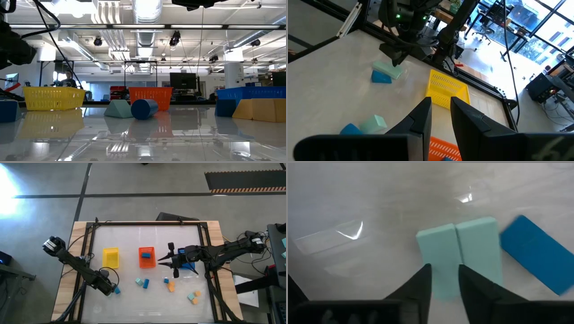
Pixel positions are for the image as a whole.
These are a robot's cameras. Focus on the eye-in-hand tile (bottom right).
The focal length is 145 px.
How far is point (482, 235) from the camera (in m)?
0.111
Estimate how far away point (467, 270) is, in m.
0.094
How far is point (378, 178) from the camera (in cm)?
11.0
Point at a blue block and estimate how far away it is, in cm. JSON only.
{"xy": [533, 259], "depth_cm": 13.0}
